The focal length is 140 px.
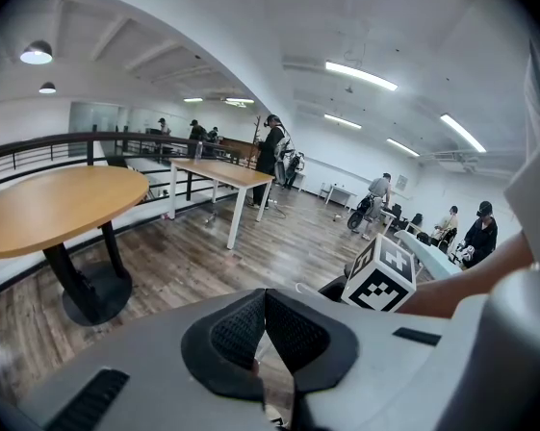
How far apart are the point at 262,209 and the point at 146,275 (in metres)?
1.698

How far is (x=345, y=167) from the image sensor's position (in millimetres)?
5170

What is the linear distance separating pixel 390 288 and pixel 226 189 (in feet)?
10.450

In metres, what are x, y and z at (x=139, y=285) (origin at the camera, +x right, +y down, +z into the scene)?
(-0.943, 0.508, 0.766)

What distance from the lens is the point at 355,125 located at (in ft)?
12.238

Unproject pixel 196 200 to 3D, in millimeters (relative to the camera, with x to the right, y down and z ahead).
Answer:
(-1155, -240, 2142)

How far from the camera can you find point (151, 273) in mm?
899

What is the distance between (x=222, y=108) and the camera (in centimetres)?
498.3

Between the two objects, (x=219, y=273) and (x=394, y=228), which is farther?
(x=394, y=228)

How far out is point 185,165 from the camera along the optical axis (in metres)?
1.321

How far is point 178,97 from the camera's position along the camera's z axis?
4.762 meters

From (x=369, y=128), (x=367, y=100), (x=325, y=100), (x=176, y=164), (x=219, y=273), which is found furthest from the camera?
(x=369, y=128)

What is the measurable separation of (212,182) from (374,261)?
2.978 metres

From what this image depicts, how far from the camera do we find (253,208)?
2.784 metres

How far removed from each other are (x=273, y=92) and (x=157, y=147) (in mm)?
3822

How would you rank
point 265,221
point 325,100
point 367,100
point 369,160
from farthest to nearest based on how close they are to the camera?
1. point 369,160
2. point 325,100
3. point 367,100
4. point 265,221

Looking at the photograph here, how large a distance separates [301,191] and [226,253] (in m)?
4.967

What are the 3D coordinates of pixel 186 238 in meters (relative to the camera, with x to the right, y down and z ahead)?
(-0.903, 0.245, 1.424)

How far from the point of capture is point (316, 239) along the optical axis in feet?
7.758

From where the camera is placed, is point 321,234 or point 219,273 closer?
point 219,273

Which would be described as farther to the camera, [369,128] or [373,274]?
[369,128]

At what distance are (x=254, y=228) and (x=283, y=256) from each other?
62.9 centimetres

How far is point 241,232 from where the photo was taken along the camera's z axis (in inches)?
73.76
